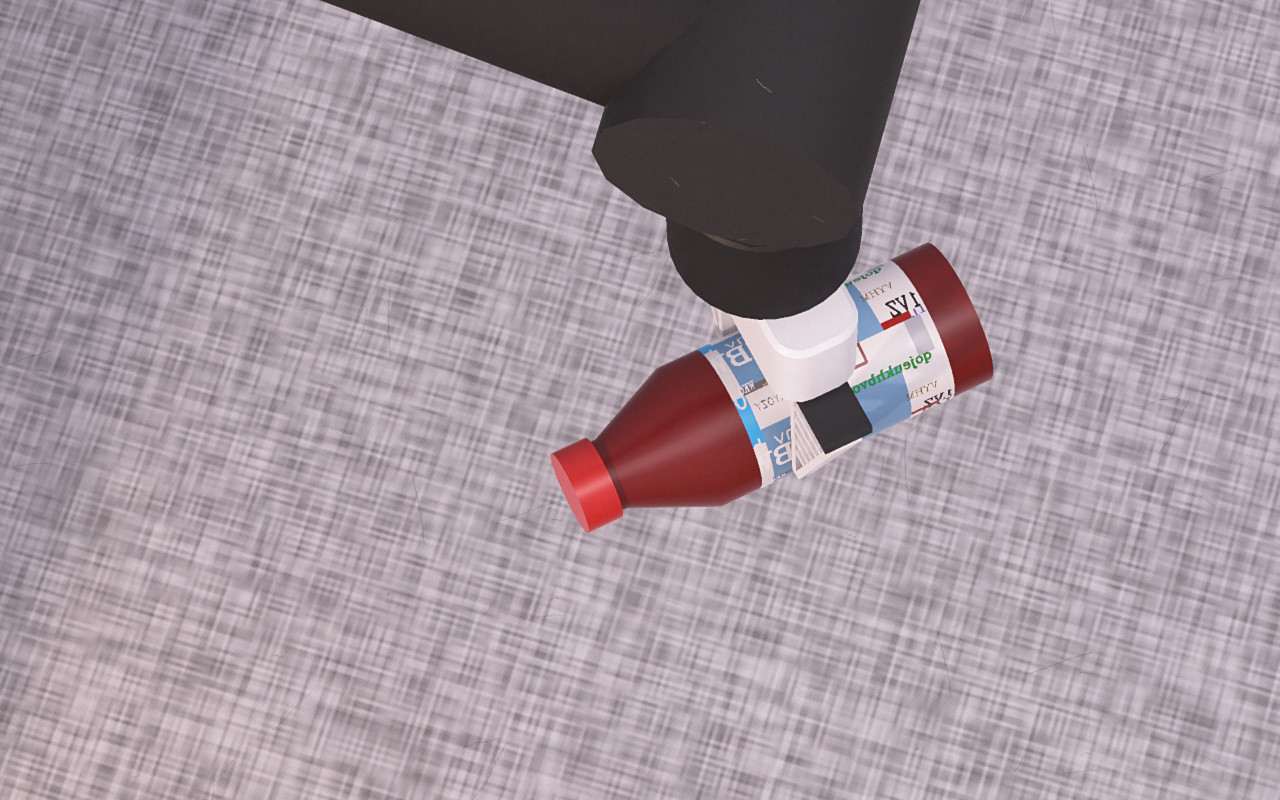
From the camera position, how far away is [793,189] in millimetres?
1390

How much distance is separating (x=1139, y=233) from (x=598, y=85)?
1210mm

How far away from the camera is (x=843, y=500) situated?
8.257ft

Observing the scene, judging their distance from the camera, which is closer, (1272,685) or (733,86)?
(733,86)

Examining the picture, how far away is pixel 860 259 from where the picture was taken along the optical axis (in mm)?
2566

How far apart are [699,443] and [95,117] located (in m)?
1.03

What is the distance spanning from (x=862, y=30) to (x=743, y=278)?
0.13 meters

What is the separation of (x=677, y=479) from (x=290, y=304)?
0.94m

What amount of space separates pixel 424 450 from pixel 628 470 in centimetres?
89.6

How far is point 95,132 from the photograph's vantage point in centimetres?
259.7

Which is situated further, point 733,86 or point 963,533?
point 963,533

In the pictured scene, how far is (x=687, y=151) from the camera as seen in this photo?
138.6 centimetres

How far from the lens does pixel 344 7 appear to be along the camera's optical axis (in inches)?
54.85

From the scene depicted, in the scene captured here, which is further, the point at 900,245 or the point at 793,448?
the point at 900,245

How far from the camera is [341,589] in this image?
2501 millimetres

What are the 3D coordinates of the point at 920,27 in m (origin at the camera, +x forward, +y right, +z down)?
(2.616, 0.151, -0.201)

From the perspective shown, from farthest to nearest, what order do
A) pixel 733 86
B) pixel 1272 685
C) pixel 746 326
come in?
pixel 1272 685, pixel 746 326, pixel 733 86

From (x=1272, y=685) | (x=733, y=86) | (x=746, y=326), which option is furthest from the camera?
(x=1272, y=685)

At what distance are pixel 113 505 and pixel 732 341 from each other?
0.93m

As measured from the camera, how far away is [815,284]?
59.22 inches

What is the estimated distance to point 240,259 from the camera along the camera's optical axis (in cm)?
256.9

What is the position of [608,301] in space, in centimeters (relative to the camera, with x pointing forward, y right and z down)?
(255.9, -1.7, -5.2)

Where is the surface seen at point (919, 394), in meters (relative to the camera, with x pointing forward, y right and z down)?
(1.651, 0.095, -0.002)
